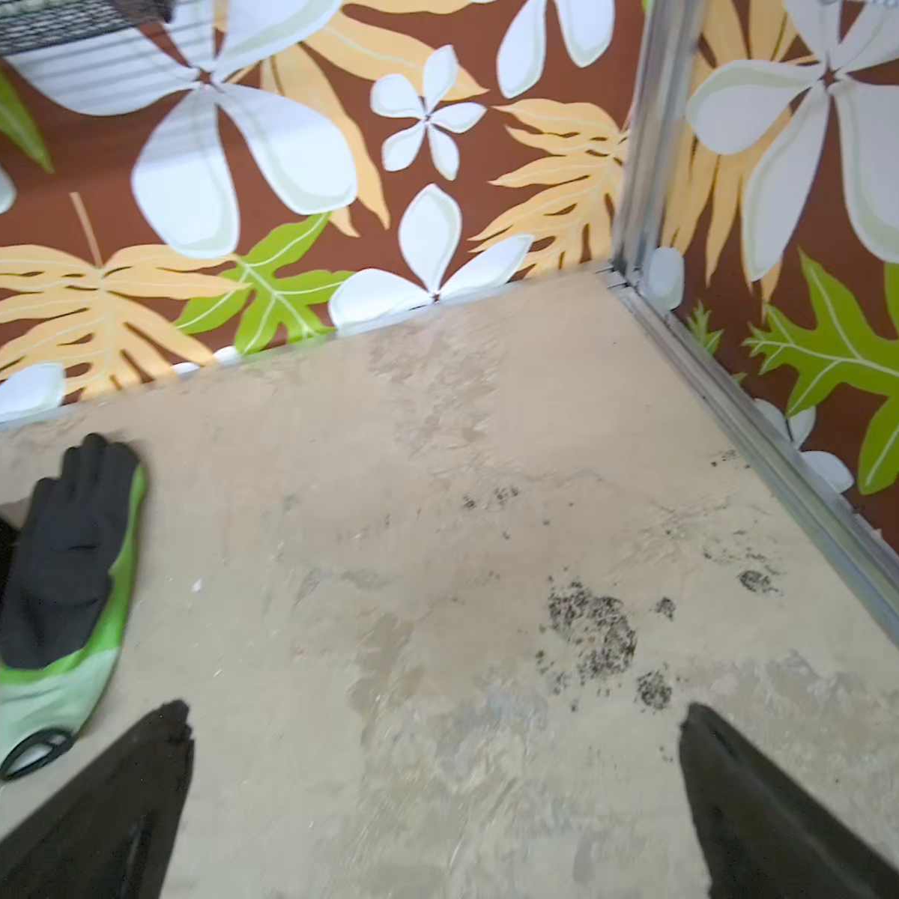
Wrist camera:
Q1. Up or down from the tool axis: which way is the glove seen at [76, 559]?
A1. Down.

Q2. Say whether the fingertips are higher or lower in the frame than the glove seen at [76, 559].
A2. Lower.

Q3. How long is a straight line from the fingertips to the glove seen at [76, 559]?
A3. Approximately 37.2 centimetres.

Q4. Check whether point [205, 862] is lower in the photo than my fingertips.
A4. Yes.

